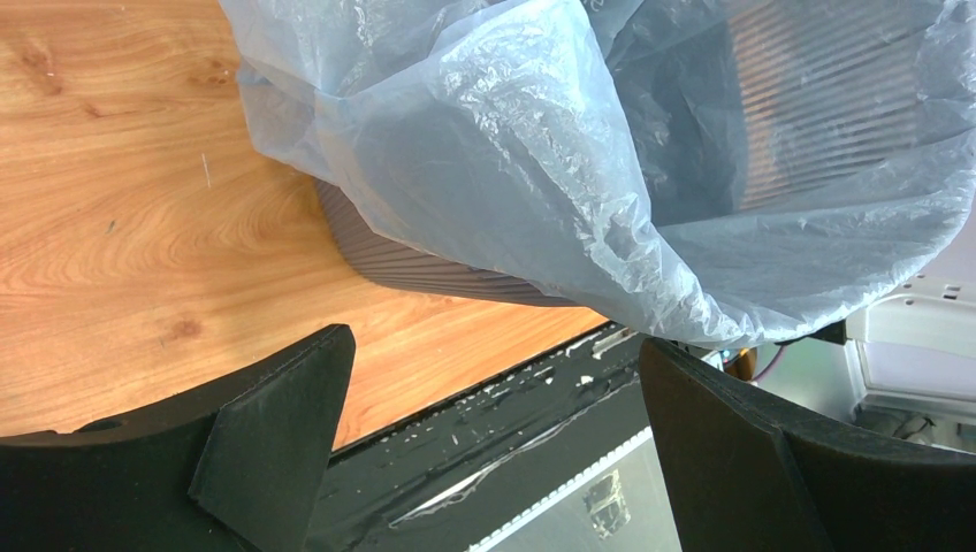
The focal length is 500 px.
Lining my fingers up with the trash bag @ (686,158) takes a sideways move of 11 centimetres to the right.
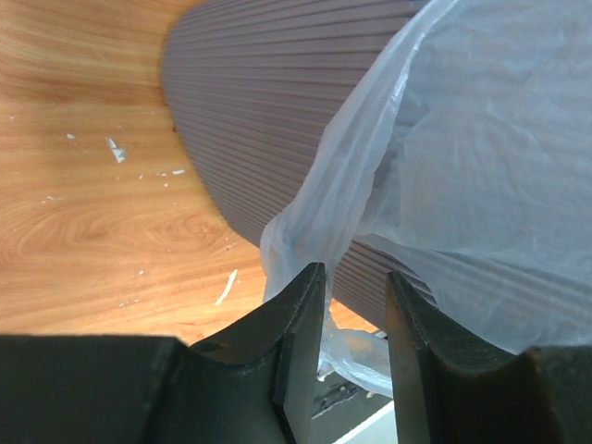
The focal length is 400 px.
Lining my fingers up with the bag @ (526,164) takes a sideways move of 5 centimetres to the right.
